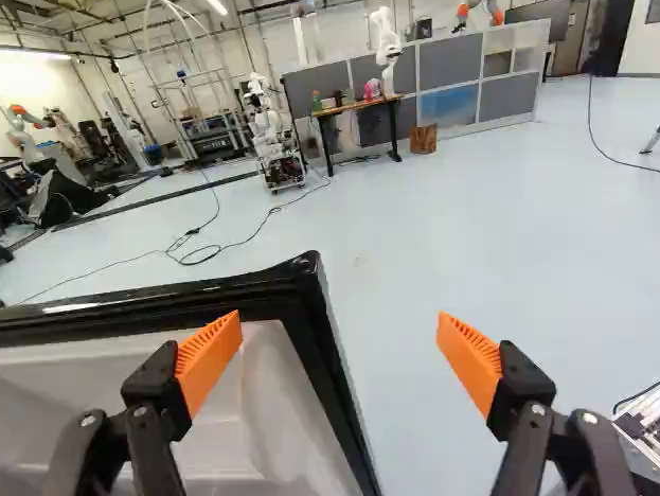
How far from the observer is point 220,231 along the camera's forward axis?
2420mm

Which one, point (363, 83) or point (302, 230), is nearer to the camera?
point (302, 230)

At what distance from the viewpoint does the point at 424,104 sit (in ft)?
11.112

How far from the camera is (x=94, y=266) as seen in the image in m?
2.329

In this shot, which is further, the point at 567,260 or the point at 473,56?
the point at 473,56

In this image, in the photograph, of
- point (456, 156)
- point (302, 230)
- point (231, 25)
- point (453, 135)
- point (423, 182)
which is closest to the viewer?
point (302, 230)

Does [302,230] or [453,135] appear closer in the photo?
[302,230]

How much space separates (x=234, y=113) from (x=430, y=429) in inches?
238.65

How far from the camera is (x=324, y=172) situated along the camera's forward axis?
3.472 meters

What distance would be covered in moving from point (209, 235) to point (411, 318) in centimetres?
199.8

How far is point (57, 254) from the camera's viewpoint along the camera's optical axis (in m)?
2.813

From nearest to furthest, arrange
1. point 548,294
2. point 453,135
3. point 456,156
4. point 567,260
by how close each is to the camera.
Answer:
point 548,294 < point 567,260 < point 456,156 < point 453,135

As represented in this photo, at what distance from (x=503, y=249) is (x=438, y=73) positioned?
2907mm

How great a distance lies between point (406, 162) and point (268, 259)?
7.188 ft

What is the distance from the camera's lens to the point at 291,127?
3.111m

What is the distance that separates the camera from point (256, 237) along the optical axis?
215.1cm

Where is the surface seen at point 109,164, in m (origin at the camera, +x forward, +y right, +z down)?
(6.309, -5.275, -1.982)

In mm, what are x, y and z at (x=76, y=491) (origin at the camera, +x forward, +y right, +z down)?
(74, -80, 76)

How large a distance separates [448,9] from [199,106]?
20.819ft

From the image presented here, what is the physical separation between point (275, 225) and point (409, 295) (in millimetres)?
1448

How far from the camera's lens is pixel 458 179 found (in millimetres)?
2384

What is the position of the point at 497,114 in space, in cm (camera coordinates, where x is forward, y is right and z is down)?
(351.8, 236.1, -186.9)

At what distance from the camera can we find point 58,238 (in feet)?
10.804
